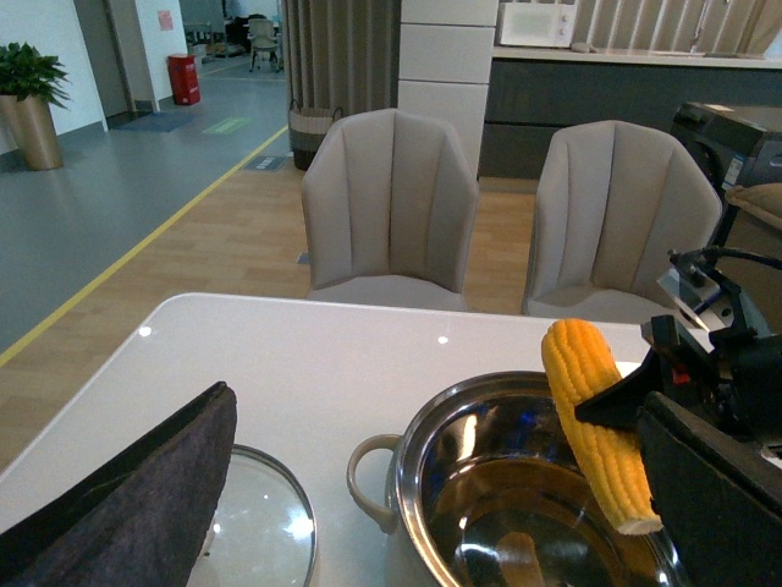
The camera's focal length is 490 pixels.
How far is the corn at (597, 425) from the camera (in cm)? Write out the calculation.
Physical size ≈ 14.2 cm
Edge pixels: (567, 319), (628, 533)
Size in pixels = √((628 - 567)² + (533 - 319)²) = 223 px
Distance = focal length · physical size / size in pixels = 490 · 14.2 / 223 = 31.2 cm
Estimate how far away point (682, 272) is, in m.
0.293
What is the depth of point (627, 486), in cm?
27.6
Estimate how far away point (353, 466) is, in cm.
37.1
